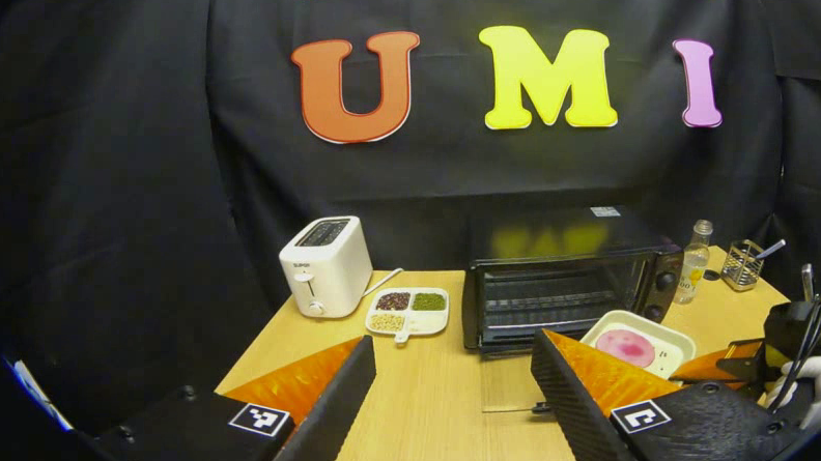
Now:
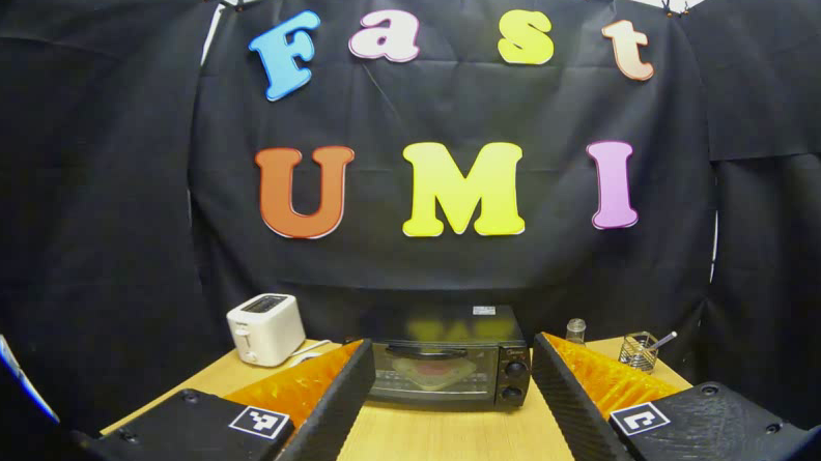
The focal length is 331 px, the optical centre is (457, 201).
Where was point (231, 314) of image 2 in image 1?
[284, 253]
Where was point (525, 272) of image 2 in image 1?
[619, 170]
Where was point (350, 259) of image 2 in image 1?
[421, 163]
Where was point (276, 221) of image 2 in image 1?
[324, 125]
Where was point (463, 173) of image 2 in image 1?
[550, 58]
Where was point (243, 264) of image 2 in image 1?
[284, 187]
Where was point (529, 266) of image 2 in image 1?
[623, 163]
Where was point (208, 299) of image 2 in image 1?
[246, 240]
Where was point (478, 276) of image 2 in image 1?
[570, 174]
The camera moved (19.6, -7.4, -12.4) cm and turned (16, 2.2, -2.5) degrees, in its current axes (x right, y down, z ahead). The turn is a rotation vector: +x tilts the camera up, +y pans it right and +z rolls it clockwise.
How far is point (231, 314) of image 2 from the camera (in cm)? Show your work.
Same point in image 1: (284, 253)
Lens distortion: too large to triangulate
Estimated depth ≈ 60.6 cm
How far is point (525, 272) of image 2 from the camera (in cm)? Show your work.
Same point in image 1: (619, 170)
Lens distortion: too large to triangulate
Estimated depth ≈ 92.6 cm
